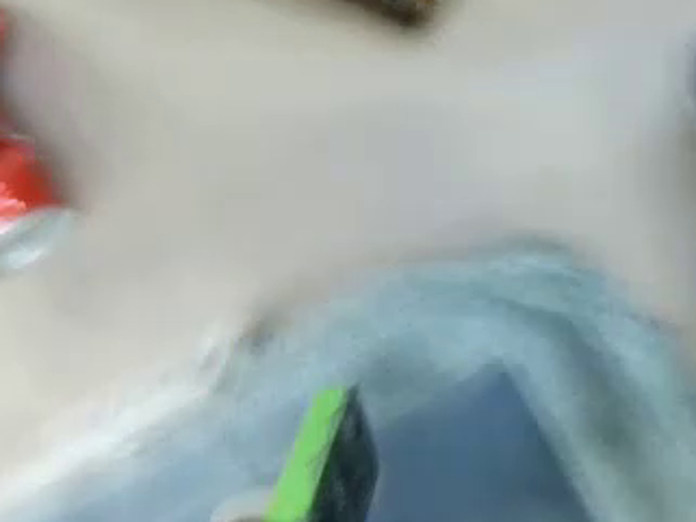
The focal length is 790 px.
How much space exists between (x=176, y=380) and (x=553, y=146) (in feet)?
0.537

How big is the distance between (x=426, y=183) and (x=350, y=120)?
1.40 inches

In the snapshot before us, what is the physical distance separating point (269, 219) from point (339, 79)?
57mm

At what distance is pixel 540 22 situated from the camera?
26.4 centimetres

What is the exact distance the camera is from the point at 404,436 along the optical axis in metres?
0.270

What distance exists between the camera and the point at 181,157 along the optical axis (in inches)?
11.46

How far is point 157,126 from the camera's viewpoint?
0.960 ft

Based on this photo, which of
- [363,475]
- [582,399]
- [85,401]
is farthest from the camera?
[85,401]

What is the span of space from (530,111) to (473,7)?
4.3cm

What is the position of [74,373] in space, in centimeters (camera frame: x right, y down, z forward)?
(-11.0, 4.7, 30.2)

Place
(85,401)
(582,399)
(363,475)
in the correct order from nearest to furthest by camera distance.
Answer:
(363,475) → (582,399) → (85,401)

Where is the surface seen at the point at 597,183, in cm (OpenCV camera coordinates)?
(8.7, -2.6, 26.4)

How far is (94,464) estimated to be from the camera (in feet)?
0.978

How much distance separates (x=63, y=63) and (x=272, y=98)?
9.2 centimetres

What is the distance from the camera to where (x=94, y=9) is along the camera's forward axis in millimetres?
297

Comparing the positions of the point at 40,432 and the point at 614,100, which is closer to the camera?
the point at 614,100

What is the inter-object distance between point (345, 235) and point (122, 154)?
94mm

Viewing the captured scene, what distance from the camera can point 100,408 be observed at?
301 mm

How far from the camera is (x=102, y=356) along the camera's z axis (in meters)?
0.300

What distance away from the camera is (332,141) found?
0.280 metres

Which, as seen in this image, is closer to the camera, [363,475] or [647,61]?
[363,475]

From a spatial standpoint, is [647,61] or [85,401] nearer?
[647,61]

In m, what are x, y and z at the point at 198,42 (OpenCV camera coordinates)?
(-0.058, -0.082, 0.289)
